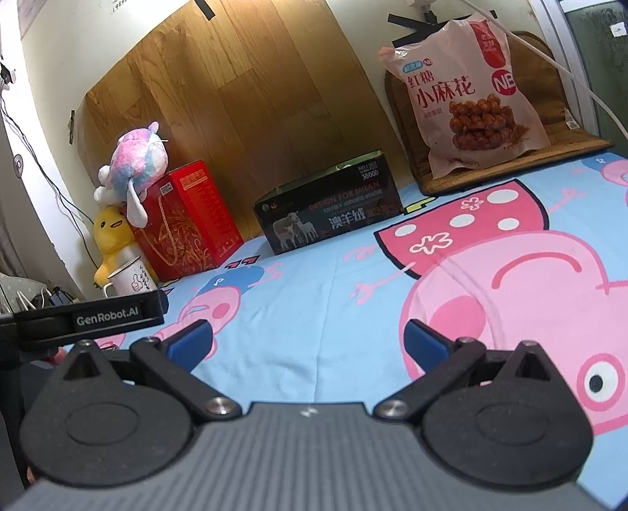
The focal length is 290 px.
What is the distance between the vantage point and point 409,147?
48.3cm

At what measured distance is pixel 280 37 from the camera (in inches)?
16.57

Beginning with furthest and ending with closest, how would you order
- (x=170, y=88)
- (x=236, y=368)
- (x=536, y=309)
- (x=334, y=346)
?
(x=170, y=88)
(x=236, y=368)
(x=334, y=346)
(x=536, y=309)

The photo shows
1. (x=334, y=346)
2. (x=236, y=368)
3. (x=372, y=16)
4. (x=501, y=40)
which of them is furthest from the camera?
(x=372, y=16)

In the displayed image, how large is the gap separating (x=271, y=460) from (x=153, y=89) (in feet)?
2.30

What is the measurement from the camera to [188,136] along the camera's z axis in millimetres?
555

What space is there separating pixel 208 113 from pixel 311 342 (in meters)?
0.50

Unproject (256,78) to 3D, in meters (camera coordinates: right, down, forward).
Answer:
(-0.093, -0.318, 0.466)

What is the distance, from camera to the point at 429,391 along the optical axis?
0.06 metres

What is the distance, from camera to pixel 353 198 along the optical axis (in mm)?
381

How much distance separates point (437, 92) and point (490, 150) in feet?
0.38

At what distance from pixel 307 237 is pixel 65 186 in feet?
2.79

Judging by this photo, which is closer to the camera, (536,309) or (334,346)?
(536,309)

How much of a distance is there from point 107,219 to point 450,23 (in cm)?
77.0

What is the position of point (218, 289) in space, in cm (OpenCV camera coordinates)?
(-13.0, 5.5, 41.4)

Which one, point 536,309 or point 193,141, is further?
point 193,141

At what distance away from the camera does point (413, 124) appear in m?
0.46

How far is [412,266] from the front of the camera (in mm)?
253

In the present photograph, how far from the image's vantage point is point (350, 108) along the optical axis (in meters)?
0.47

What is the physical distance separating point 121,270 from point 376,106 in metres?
0.57

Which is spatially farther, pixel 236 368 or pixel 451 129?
pixel 451 129

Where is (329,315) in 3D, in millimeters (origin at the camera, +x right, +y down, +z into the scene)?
(20, 55, 249)

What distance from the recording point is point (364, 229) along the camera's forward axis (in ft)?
1.25
